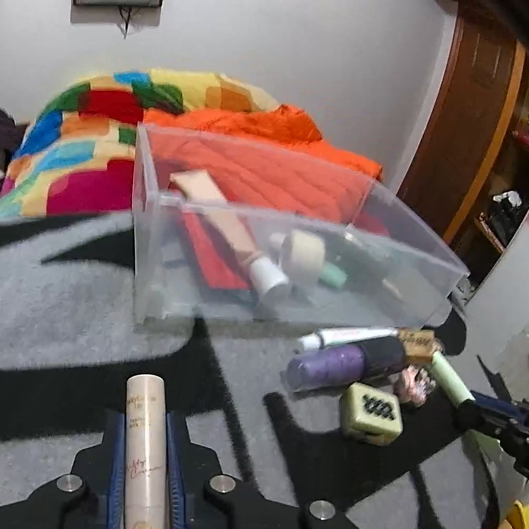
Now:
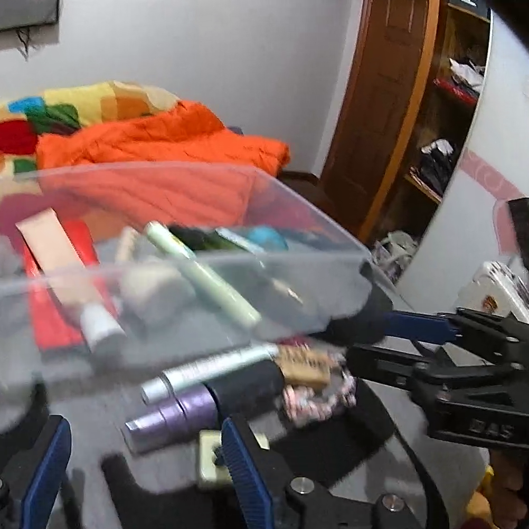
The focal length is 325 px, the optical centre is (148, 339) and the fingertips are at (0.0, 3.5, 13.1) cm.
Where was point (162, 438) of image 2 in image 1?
[320, 384]
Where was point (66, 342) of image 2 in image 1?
[232, 286]
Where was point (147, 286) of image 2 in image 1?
[306, 250]
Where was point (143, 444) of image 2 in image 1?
[305, 387]
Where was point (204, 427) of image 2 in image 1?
[355, 380]
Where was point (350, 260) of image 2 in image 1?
[452, 271]
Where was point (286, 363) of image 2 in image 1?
[409, 344]
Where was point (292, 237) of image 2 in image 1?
[405, 241]
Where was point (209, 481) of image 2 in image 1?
[360, 424]
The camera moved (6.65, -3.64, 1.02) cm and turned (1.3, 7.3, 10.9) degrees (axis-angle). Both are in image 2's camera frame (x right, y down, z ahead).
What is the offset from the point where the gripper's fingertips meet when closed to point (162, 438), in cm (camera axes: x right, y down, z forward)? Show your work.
Match in image 1: (320, 384)
Lens distortion: too large to triangulate
Depth ~ 15.0 cm
Right of the camera = (x - centre x) * depth / focal length = (162 - 148) * 15.0 / 325 = 0.6 cm
Down from the camera = (y - centre y) * depth / focal length = (438 - 339) * 15.0 / 325 = 4.6 cm
From the fingertips = (right, down, depth) - fingertips = (0.6, 4.6, 15.0) - (0.0, 3.5, 13.1) = (0.6, 1.1, 1.9) cm
Is that point where the fingertips would close? no
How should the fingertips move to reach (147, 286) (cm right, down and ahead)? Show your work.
Match in image 1: (306, 250)
Lens distortion: too large to triangulate
Depth ~ 14.9 cm
Right of the camera = (x - centre x) * depth / focal length = (147 - 148) * 14.9 / 325 = 0.0 cm
Down from the camera = (y - centre y) * depth / focal length = (286 - 339) * 14.9 / 325 = -2.4 cm
From the fingertips = (right, down, depth) - fingertips = (0.0, -2.4, 14.9) - (0.0, 3.5, 13.1) = (0.0, -5.9, 1.8) cm
Is that point where the fingertips would close? no
